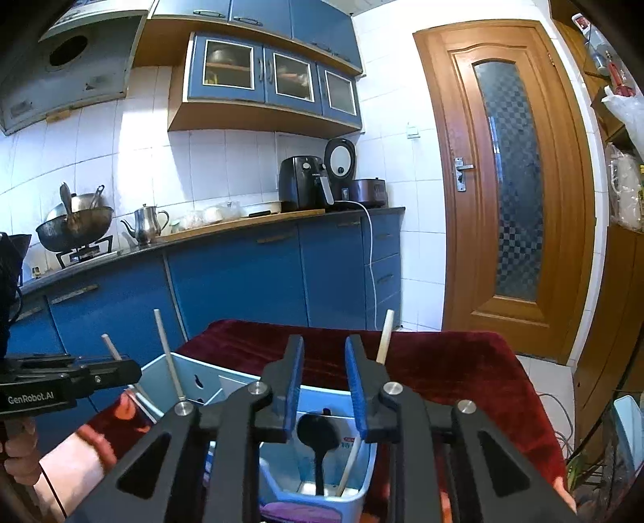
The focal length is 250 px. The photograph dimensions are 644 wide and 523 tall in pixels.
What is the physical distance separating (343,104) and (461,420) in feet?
5.205

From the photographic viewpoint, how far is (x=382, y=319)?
1.396 meters

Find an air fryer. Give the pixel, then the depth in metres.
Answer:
[302,185], 1.091 metres

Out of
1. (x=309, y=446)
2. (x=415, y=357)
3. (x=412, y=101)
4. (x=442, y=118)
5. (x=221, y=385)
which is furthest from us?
(x=412, y=101)

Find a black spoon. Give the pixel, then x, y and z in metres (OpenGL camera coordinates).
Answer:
(318, 436), at (-0.003, -0.106, -0.142)

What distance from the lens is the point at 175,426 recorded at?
0.055 metres

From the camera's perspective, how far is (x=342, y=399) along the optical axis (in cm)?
14.4

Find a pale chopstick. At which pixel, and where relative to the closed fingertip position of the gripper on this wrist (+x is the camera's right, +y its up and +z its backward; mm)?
(384,336), offset (34, 4, -5)

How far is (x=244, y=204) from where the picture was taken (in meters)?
1.225

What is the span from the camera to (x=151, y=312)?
1.774 ft

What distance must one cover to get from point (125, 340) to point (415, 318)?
4.994 ft

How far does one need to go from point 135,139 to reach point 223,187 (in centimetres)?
54.4

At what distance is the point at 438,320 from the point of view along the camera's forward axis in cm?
139.4

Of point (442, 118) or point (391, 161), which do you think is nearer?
point (442, 118)

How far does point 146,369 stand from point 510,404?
0.378 meters

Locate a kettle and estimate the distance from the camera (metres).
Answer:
[145, 223], 0.798 metres

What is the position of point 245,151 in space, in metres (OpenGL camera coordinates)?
(-0.417, 0.693, -1.166)

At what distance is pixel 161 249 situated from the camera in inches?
21.38

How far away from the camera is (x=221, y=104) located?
75.7 cm

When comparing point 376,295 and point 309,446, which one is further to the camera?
point 376,295

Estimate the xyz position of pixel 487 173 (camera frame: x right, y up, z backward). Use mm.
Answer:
(817, 527, -943)

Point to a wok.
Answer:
(75, 225)
